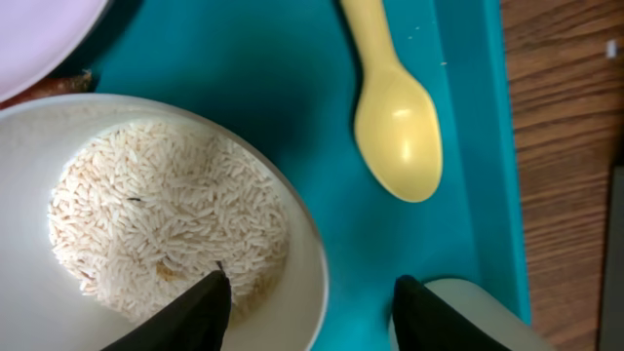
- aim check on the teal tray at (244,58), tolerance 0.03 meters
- no
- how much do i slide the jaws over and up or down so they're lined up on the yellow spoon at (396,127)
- right 0.033 meters, then up 0.035 meters
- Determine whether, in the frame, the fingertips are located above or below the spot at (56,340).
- above
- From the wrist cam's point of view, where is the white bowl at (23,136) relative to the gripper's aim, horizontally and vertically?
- left 0.085 meters, then up 0.042 meters
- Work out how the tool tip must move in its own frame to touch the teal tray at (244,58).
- left 0.025 meters, then up 0.059 meters, then forward 0.057 meters
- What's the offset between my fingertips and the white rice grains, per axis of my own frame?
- left 0.056 meters, then up 0.001 meters, then forward 0.031 meters
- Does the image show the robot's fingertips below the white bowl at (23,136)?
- yes
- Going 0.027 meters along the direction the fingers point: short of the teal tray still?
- yes
